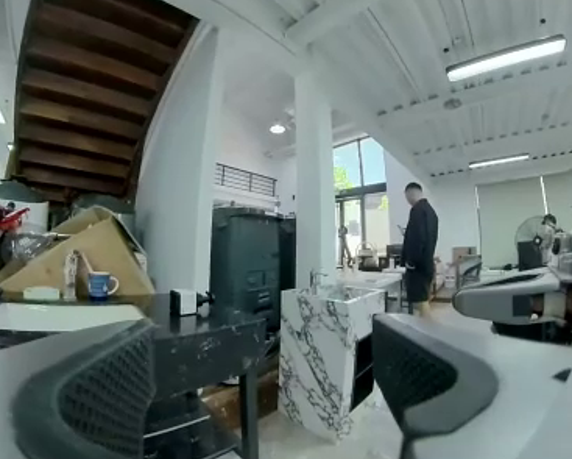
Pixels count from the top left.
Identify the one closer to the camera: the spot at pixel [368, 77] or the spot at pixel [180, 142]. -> The spot at pixel [180, 142]
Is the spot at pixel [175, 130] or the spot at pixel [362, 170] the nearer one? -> The spot at pixel [175, 130]
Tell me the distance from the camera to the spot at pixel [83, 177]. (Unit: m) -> 1.99 meters
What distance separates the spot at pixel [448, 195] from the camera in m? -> 5.33 meters
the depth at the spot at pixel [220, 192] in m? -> 6.63 meters
